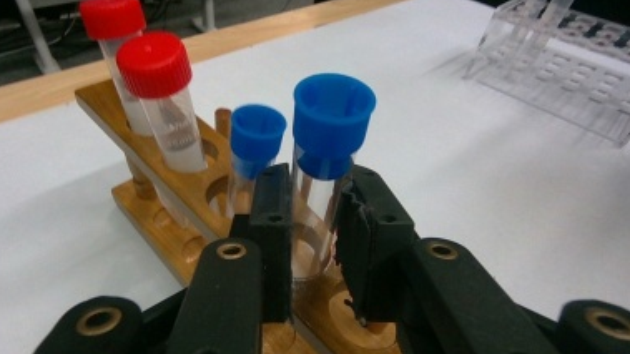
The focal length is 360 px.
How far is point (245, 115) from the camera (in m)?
0.101
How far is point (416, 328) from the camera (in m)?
0.070
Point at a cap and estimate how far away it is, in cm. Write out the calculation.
Pixel: (152, 55)
Edges: (123, 76), (186, 55)
Size in the image = √((186 − 123)² + (76 − 55)²) = 66 px
Actual size ≈ 1.9 cm
Distance from the camera = focal length × actual size / size in the image = 360 × 1.9 / 66 = 10.4 cm
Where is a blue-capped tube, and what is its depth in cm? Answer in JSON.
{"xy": [336, 100], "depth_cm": 6.9}
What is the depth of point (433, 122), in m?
0.329
